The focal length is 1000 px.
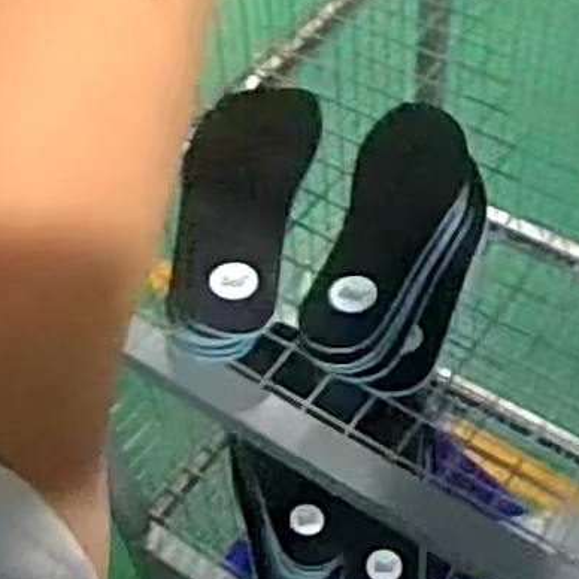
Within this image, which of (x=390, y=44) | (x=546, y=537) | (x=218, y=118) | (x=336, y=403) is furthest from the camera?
(x=390, y=44)

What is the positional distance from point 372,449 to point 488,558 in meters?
0.087

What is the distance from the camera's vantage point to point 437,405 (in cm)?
57.7

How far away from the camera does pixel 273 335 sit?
0.596 meters

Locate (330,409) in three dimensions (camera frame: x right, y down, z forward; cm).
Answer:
(2.4, 7.0, 57.7)

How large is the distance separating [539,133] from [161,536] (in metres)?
0.516

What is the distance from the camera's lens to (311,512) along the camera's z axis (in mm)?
839

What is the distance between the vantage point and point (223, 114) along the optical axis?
0.686 metres

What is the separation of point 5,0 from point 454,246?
474mm

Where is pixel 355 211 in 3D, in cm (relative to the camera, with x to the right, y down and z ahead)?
(4.2, -4.9, 62.5)

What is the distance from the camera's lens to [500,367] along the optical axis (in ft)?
1.938

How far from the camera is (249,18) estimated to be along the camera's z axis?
74.5 centimetres

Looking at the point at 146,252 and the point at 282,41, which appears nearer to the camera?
the point at 146,252

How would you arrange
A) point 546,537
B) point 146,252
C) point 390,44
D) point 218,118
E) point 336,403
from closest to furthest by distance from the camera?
point 146,252, point 546,537, point 336,403, point 218,118, point 390,44

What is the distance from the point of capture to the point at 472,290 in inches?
24.62

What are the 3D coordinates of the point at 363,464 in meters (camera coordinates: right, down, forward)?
(0.041, 0.098, 0.555)

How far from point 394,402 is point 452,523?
3.14 inches

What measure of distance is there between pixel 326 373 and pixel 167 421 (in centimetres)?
40.2

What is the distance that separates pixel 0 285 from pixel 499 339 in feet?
1.488

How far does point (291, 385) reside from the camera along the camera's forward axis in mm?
586

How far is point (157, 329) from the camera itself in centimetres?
60.9

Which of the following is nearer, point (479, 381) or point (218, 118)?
point (479, 381)
